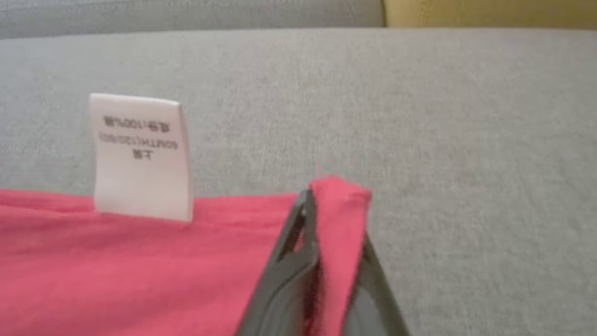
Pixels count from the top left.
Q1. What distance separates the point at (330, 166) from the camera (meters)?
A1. 0.178 m

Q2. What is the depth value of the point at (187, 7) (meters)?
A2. 0.439 m

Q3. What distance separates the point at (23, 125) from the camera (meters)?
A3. 0.214 m

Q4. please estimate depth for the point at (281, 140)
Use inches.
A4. 7.6 in

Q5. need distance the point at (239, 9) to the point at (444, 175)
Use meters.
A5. 0.343 m

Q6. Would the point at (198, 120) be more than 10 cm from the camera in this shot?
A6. yes

